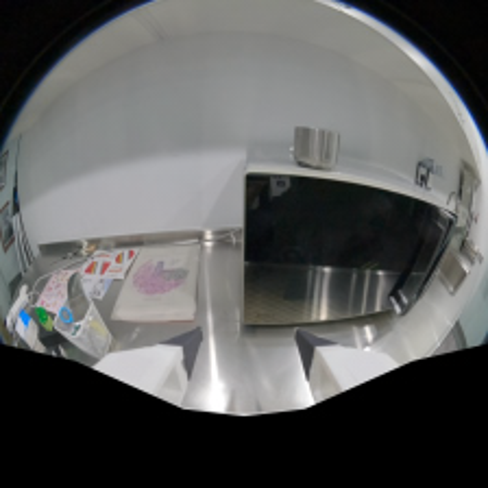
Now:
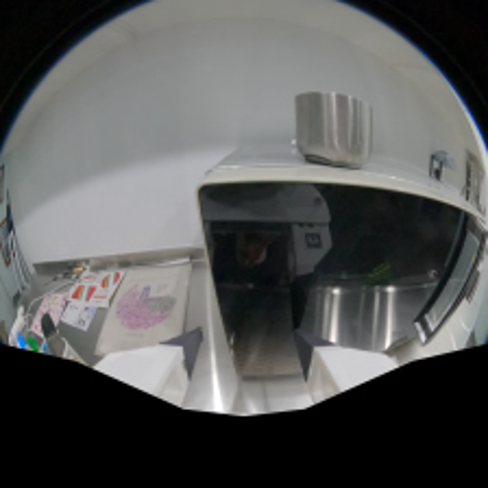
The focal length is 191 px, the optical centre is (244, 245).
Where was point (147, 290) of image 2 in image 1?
[161, 264]
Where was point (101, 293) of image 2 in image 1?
[116, 267]
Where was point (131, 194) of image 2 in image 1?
[152, 181]
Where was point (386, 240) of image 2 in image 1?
[342, 209]
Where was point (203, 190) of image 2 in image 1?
[249, 176]
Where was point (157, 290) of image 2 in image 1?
[171, 264]
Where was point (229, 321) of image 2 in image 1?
[249, 258]
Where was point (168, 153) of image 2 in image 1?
[189, 149]
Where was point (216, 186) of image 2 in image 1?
[256, 174]
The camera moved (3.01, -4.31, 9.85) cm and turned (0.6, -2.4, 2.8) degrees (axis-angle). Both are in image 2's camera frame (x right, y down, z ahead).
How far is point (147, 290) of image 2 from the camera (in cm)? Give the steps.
Match in image 1: (161, 264)
Lens distortion: too large to triangulate
Depth ≈ 43.3 cm
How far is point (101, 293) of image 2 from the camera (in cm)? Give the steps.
Match in image 1: (116, 267)
Lens distortion: too large to triangulate
Depth ≈ 42.1 cm
